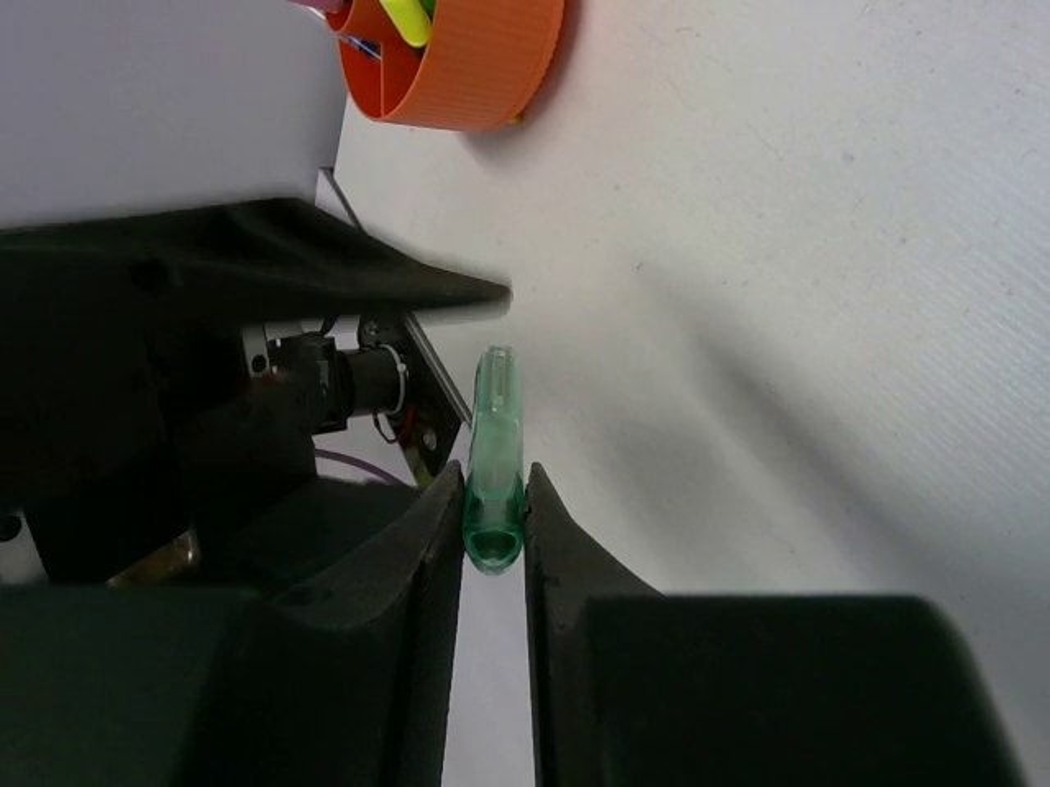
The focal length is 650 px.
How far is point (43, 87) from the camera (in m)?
0.57
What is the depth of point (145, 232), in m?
0.15
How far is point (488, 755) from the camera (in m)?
0.57
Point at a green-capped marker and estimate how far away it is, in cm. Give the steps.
Position in the image: (494, 515)
Endpoints: (470, 459), (523, 462)
Size in pixels = √((523 - 470)² + (462 - 459)²) = 53 px
Real size ≈ 1.1 cm
Depth = focal length × real size / size in pixels = 650 × 1.1 / 53 = 13.5 cm
